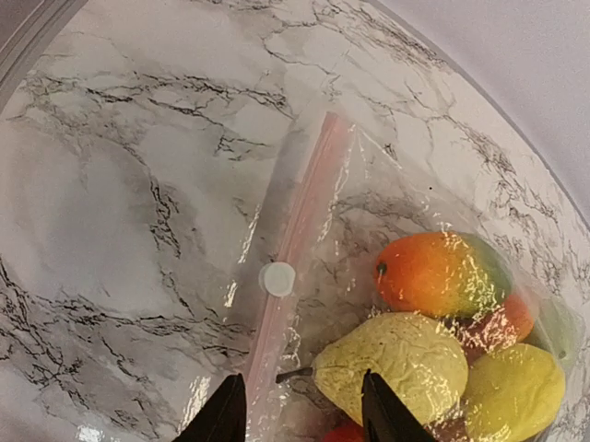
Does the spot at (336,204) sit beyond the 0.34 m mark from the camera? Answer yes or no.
No.
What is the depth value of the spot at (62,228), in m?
Roughly 0.132 m.
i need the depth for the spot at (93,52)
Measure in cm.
Roughly 14.4 cm.
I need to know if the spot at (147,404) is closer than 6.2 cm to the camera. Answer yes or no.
No.
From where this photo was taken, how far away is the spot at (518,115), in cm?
Roughly 33.4 cm.
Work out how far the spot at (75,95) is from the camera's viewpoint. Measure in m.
Roughly 0.138 m.
